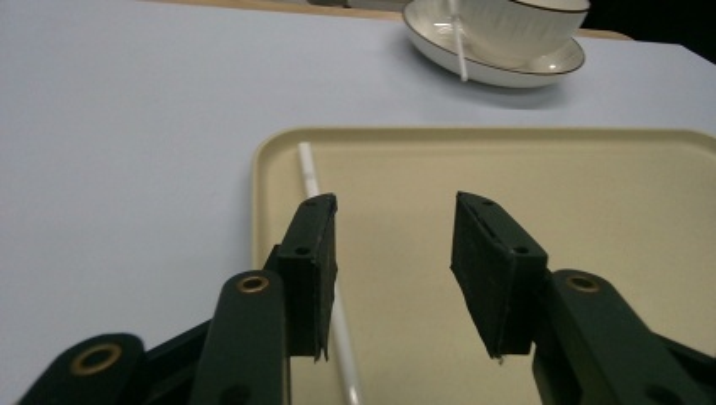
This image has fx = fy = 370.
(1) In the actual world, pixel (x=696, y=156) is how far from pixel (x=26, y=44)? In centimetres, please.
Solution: 53.5
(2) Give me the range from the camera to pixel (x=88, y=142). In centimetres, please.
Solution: 21.1
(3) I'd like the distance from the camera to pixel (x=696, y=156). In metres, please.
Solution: 0.297
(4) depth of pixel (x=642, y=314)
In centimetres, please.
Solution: 18.0
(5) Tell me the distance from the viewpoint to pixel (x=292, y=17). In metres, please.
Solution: 0.388
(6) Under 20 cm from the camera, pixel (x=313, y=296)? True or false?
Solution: True.
